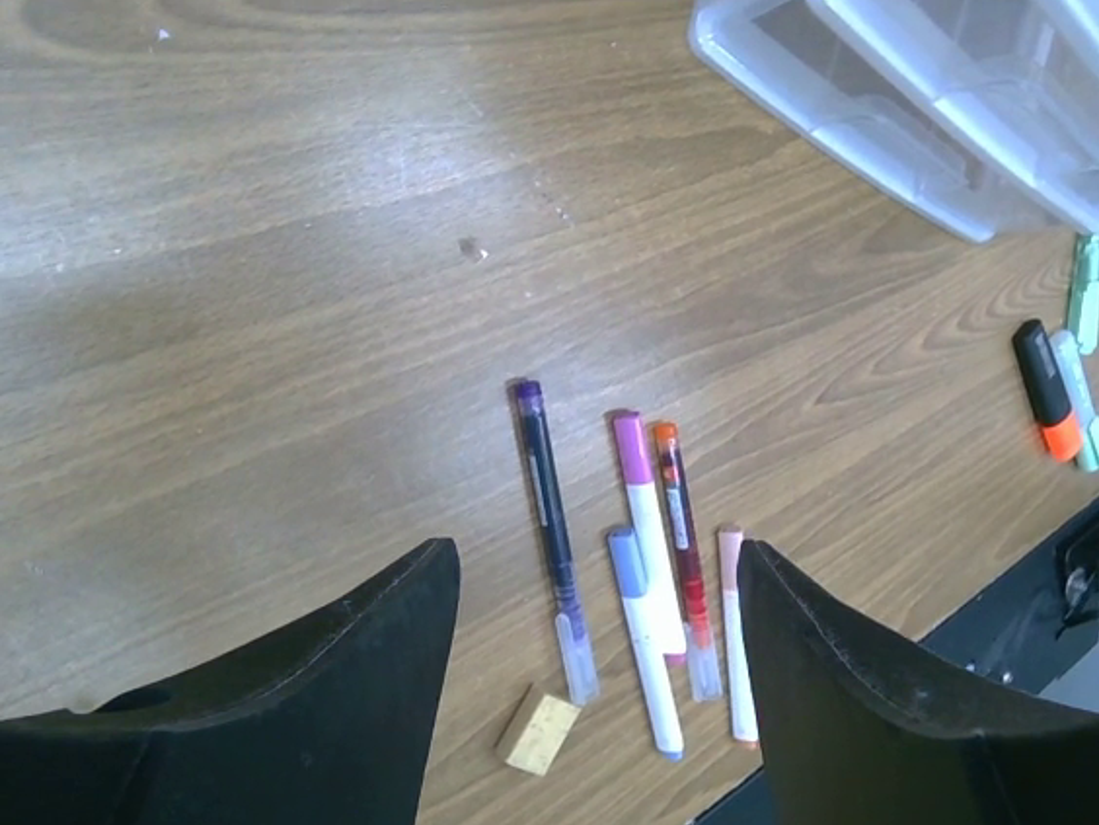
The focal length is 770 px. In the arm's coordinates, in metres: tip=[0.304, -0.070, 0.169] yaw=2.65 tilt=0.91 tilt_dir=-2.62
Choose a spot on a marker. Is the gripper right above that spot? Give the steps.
Marker: at (620, 539)
Spot straight below the gripper: (373, 465)
Gap right in the image: about 0.103 m
Gap up in the image: about -0.040 m
Image right, in the arm's axes = (cos(yaw), sin(yaw)) = (cos(2.65), sin(2.65)) = (-0.882, 0.472)
Image up, in the arm's axes = (-sin(yaw), cos(yaw)) = (-0.472, -0.882)
Move = gap right * image right + gap up * image up = 0.103 * (-0.882, 0.472) + (-0.040) * (-0.472, -0.882) = (-0.072, 0.084) m
Target = tip + move = (0.304, -0.070) + (-0.072, 0.084) = (0.232, 0.014) m
Length of the move = sqrt((-0.072)^2 + 0.084^2) = 0.111 m
Lined up (within 0.02 m)? 0.111 >= 0.02, so no
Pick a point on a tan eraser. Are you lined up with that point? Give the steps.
Tan eraser: at (542, 722)
Spot straight below the gripper: (373, 465)
Gap right in the image: about 0.063 m
Gap up in the image: about -0.113 m
Image right, in the arm's axes = (cos(yaw), sin(yaw)) = (cos(2.65), sin(2.65)) = (-0.882, 0.472)
Image up, in the arm's axes = (-sin(yaw), cos(yaw)) = (-0.472, -0.882)
Move = gap right * image right + gap up * image up = 0.063 * (-0.882, 0.472) + (-0.113) * (-0.472, -0.882) = (-0.002, 0.129) m
Target = tip + move = (0.304, -0.070) + (-0.002, 0.129) = (0.302, 0.059) m
Length of the move = sqrt((-0.002)^2 + 0.129^2) = 0.129 m
Lined up (within 0.02 m)? 0.129 >= 0.02, so no
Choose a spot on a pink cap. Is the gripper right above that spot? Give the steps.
Pink cap: at (630, 435)
Spot straight below the gripper: (373, 465)
Gap right in the image: about 0.106 m
Gap up in the image: about 0.005 m
Image right, in the arm's axes = (cos(yaw), sin(yaw)) = (cos(2.65), sin(2.65)) = (-0.882, 0.472)
Image up, in the arm's axes = (-sin(yaw), cos(yaw)) = (-0.472, -0.882)
Move = gap right * image right + gap up * image up = 0.106 * (-0.882, 0.472) + 0.005 * (-0.472, -0.882) = (-0.096, 0.046) m
Target = tip + move = (0.304, -0.070) + (-0.096, 0.046) = (0.208, -0.024) m
Length of the move = sqrt((-0.096)^2 + 0.046^2) = 0.106 m
Lined up (within 0.02 m)? 0.106 >= 0.02, so no
